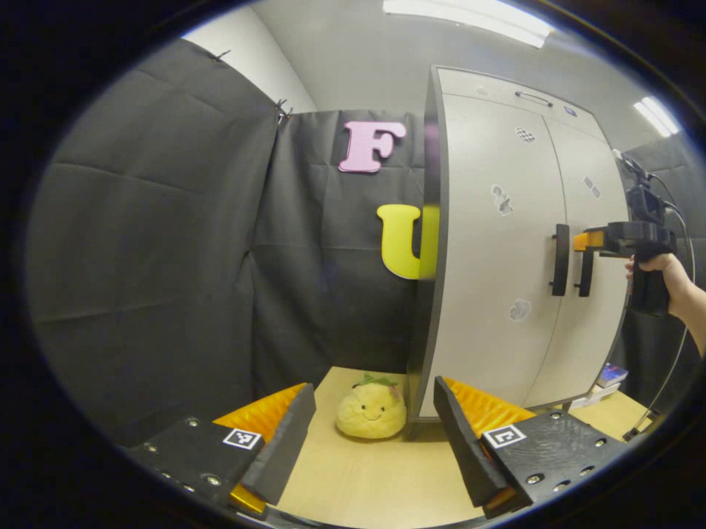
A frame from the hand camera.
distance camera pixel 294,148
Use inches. Roughly 38.6 inches from the viewpoint.
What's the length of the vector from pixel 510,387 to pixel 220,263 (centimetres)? Around 96.0 centimetres.
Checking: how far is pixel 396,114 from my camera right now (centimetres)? 94.9 centimetres from the camera.
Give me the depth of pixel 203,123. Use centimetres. Roughly 57.2 centimetres.
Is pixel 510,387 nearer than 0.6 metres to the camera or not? Yep.
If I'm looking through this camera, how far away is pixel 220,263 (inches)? Its depth is about 29.5 inches.
